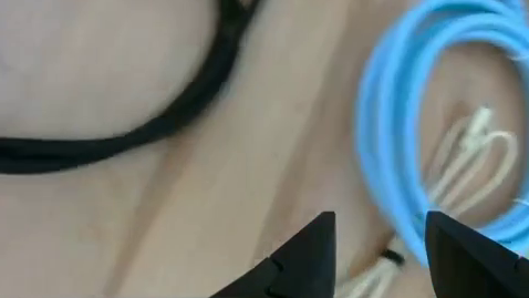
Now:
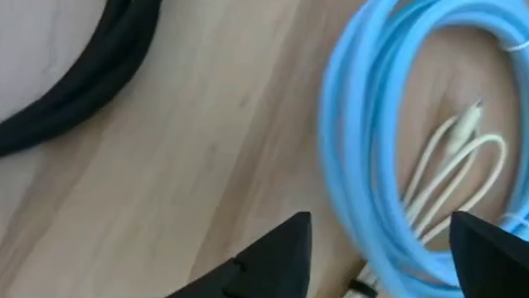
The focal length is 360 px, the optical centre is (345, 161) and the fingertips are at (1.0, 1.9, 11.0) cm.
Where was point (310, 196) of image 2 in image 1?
[349, 180]
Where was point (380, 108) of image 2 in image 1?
[404, 110]
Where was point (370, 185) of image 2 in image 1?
[397, 175]
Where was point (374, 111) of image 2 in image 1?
[400, 113]
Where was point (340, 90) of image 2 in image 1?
[372, 96]
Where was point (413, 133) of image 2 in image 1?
[432, 129]
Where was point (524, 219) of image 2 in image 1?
out of view
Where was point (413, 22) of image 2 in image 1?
[431, 40]
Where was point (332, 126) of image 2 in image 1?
[366, 126]
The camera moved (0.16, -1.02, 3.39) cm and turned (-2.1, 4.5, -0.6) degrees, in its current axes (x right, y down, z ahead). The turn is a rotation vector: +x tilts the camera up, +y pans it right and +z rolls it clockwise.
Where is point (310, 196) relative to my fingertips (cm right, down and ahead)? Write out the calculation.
In image 1: (349, 180)
Lens distortion: small
With the camera's turn undone = (349, 180) rotated by (2.1, -4.5, 0.6) degrees = (321, 167)
Parallax in y = 167 - 196 = -29 px
Pixels from centre = 167 - 161 = 6 px
Depth = (focal length * move down - pixels from centre * move ahead) / parallax = (360 * (-1.02) - 6 * 3.39) / (-29) = (-367.2 - 20.34) / (-29) = -387.54 / (-29) = 13.4 cm
Right of the camera = (x - centre x) * depth / focal length = (310 - 345) * 13.4 / 360 = -1.3 cm
Down from the camera = (y - centre y) * depth / focal length = (196 - 161) * 13.4 / 360 = 1.3 cm
Offset = (right, down, depth) - fingertips = (-1.3, 1.3, 13.4) - (1.0, 1.9, 11.0) = (-2.3, -0.6, 2.4) cm
Between the fingers? no
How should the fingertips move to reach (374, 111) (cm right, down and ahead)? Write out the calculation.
In image 1: (400, 113)
Lens distortion: small, but there's too little parallax to triangulate reliably
Depth ~ 11.9 cm
Right of the camera = (x - centre x) * depth / focal length = (374 - 345) * 11.9 / 360 = 1.0 cm
Down from the camera = (y - centre y) * depth / focal length = (111 - 161) * 11.9 / 360 = -1.7 cm
Offset = (right, down, depth) - fingertips = (1.0, -1.7, 11.9) - (1.0, 1.9, 11.0) = (0.0, -3.6, 0.9) cm
Between the fingers? no
